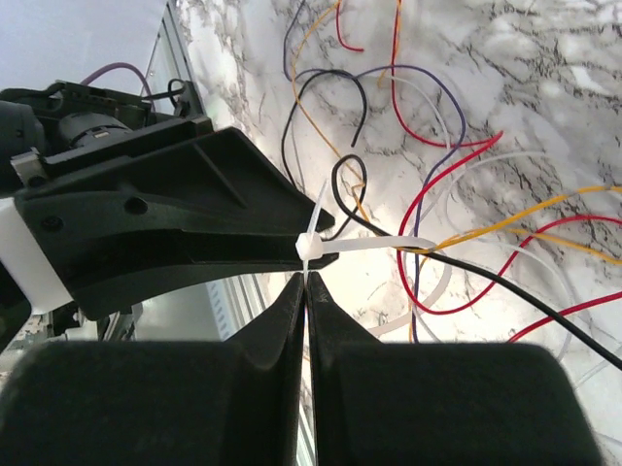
**Which object has the greater depth, the spot at (285, 80) or the spot at (592, 212)?**
the spot at (285, 80)

**Determine whether the spot at (82, 300) or the spot at (225, 47) is closer to the camera.**
the spot at (82, 300)

**Of the spot at (171, 53) and the spot at (71, 221), which one is farther from the camera?**
the spot at (171, 53)

**Using depth, how far is the spot at (225, 47) from the spot at (592, 212)?**
44.2 cm

**Give me the depth of the spot at (215, 56).**
49.5 cm

**how far between the spot at (215, 56) and the spot at (71, 221)**
41.6 cm

**Tell me how far it is between the spot at (82, 300) and the spot at (171, 53).**
59.2 cm

